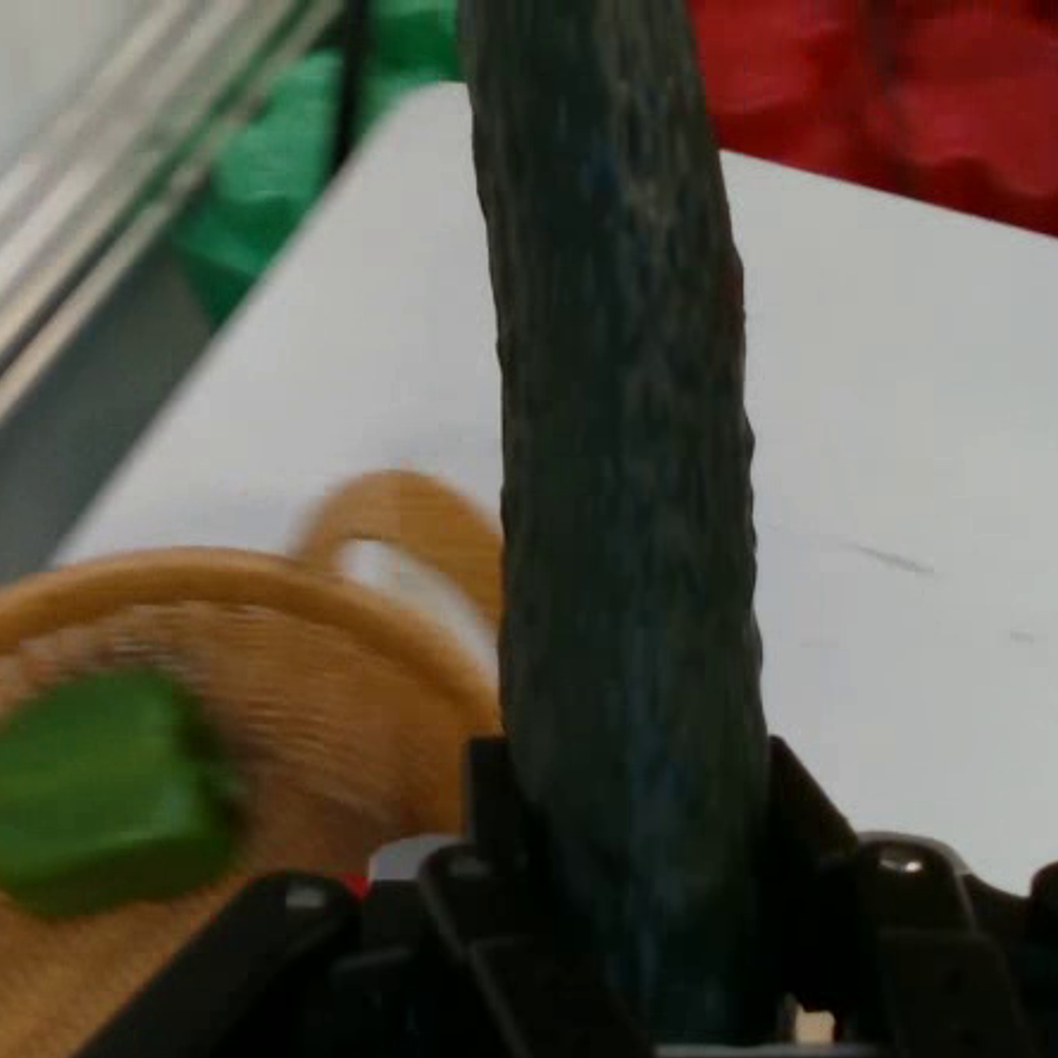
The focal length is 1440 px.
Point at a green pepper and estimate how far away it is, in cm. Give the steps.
Pixel: (101, 792)
Edges: (79, 680), (123, 902)
Size in pixels = √((123 - 79)² + (902 - 680)²) = 226 px
Physical size ≈ 7.3 cm
Distance = focal length · physical size / size in pixels = 1440 · 7.3 / 226 = 46.5 cm
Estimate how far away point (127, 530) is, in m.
0.600
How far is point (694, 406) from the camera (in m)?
0.146
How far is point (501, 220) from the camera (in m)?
0.152
